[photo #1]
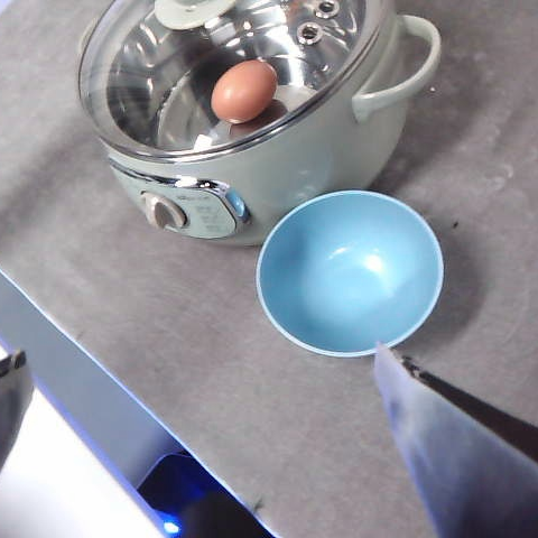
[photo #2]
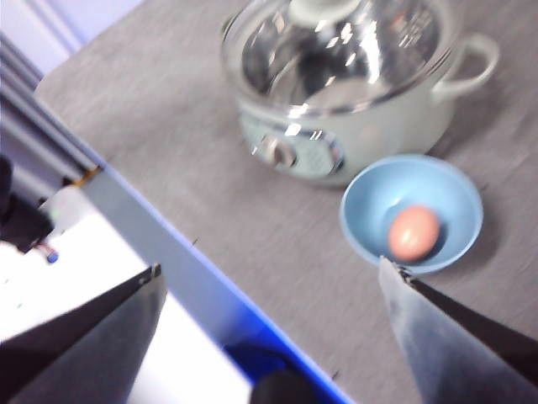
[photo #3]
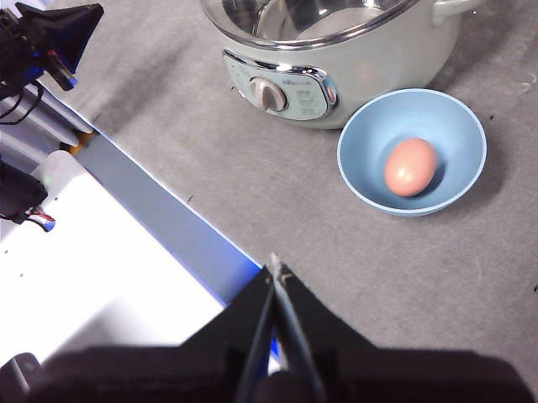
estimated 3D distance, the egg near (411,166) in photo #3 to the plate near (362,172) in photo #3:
51 mm
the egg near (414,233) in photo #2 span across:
42 mm
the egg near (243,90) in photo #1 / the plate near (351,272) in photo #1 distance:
167 mm
